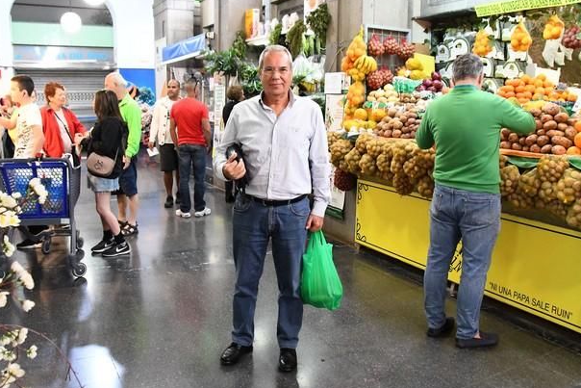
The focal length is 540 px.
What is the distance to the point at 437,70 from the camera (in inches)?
227

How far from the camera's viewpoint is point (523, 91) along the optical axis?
180 inches

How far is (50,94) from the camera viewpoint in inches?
203

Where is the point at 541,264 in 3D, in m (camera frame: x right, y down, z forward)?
(1.63, 0.46, 3.50)

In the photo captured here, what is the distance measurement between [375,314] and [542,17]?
340 cm

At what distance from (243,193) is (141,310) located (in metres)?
1.49

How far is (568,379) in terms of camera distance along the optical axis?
292 centimetres

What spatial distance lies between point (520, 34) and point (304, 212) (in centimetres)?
298

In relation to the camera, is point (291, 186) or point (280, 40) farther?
point (280, 40)

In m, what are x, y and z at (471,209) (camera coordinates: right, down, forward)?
(1.06, 0.09, 3.16)

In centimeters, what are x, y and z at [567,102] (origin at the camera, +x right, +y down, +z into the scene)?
(219, -72, 427)

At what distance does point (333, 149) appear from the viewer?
5168 mm

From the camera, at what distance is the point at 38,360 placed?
9.98 ft

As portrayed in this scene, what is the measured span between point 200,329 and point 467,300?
1.68 metres

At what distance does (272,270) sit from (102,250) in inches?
64.9

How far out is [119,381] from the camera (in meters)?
2.84

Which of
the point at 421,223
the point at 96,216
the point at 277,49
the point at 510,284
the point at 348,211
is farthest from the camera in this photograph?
the point at 96,216

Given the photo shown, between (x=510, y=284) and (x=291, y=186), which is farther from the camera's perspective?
(x=510, y=284)

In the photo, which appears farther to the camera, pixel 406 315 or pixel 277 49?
pixel 406 315

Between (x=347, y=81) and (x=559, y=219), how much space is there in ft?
9.00

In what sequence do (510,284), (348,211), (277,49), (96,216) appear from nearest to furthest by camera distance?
(277,49) → (510,284) → (348,211) → (96,216)

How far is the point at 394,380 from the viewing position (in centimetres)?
288

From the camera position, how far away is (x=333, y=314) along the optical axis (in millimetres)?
3753
